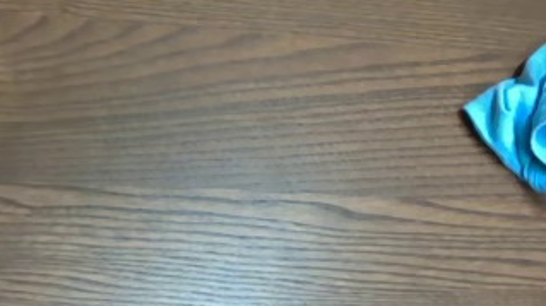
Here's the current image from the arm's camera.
From where this photo was taken, how far away is the spot at (425, 270)? Tell me briefly. Answer: It's roughly 13.9 inches from the lens.
Is the spot at (129, 50) out past 10 inches from the camera? Answer: Yes.
How far into the scene is the spot at (149, 260), counting from the camera? Tell me briefly. Answer: Looks like 12.2 inches.
Give me the depth of the spot at (182, 35). Tell me briefly. Answer: It's roughly 14.9 inches from the lens.
